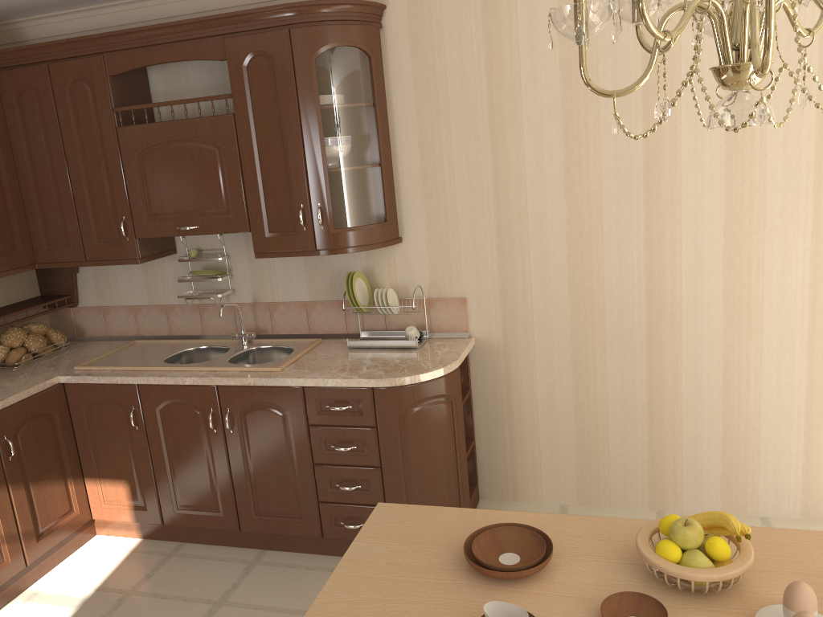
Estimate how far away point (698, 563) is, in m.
1.442
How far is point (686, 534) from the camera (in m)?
1.480
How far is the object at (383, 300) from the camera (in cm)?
325.1
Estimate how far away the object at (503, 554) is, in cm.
163.4
